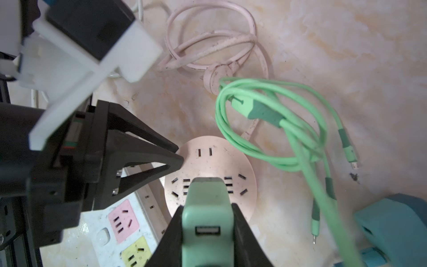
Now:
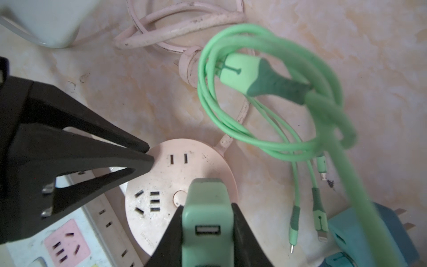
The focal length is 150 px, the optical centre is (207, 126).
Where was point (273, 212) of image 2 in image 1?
[294, 204]
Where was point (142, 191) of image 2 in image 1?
[177, 178]
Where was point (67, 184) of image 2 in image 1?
[125, 174]
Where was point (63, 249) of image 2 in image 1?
[120, 222]
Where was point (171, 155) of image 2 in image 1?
[199, 149]
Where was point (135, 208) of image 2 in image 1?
[172, 192]
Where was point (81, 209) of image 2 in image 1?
[133, 193]
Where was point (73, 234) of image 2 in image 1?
[127, 211]
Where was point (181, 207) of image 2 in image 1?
on the gripper
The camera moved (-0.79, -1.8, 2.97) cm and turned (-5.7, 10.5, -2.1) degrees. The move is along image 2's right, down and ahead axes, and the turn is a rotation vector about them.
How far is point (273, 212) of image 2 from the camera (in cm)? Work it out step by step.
Same point in image 1: (294, 204)
Lens distortion: small, but non-square pixels can throw off triangulation
Depth ~ 15.2 cm
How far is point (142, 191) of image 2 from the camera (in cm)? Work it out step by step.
Same point in image 1: (177, 178)
Lens distortion: small, but non-square pixels can throw off triangulation
Depth ~ 13.3 cm
